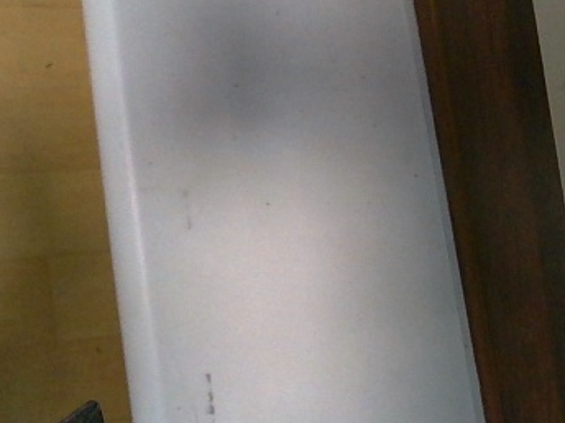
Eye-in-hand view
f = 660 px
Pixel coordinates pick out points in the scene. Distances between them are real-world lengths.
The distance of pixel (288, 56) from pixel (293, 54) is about 0.002m.
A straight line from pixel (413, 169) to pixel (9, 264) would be 0.810m long.
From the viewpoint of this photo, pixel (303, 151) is 0.253m away.
